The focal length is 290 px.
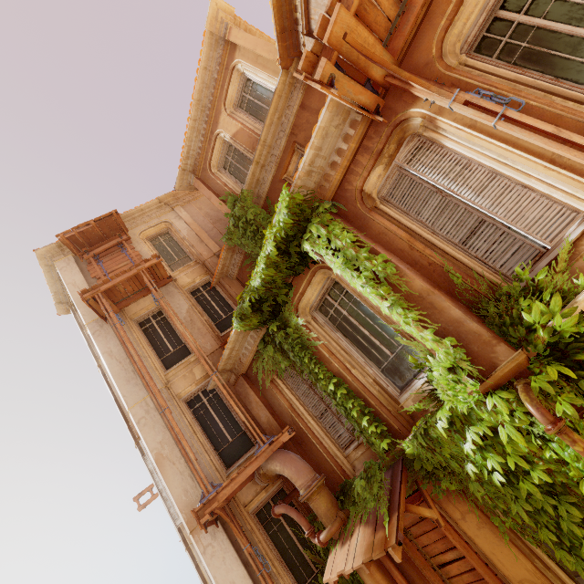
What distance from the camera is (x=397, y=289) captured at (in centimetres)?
483

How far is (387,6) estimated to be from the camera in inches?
156

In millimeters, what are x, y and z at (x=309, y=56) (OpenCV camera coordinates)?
(224, -2974, 3682)

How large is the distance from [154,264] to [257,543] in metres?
9.17

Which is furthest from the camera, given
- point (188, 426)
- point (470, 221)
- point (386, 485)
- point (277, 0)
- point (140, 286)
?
point (140, 286)

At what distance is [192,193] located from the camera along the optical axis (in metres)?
15.0

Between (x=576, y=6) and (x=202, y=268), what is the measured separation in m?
11.9

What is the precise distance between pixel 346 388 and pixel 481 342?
293cm

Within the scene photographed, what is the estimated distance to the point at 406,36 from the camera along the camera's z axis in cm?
428

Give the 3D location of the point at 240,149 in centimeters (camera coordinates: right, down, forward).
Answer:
(-187, -518, 1059)

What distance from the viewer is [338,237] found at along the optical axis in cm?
527

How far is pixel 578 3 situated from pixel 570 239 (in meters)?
2.83

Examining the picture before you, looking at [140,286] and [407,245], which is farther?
[140,286]

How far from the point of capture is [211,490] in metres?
6.70

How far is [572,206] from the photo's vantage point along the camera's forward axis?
373cm

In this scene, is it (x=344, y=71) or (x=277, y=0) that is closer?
(x=344, y=71)

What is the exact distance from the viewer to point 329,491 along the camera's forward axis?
21.1 ft

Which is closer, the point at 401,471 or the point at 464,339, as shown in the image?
the point at 464,339

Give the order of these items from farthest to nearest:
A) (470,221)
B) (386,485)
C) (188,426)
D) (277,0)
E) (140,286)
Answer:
1. (140,286)
2. (188,426)
3. (277,0)
4. (386,485)
5. (470,221)

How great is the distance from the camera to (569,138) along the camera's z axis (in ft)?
10.8

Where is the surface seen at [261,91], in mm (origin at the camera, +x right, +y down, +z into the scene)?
(-1035, -6784, 9891)

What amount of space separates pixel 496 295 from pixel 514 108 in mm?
2456

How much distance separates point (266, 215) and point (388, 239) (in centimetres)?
559
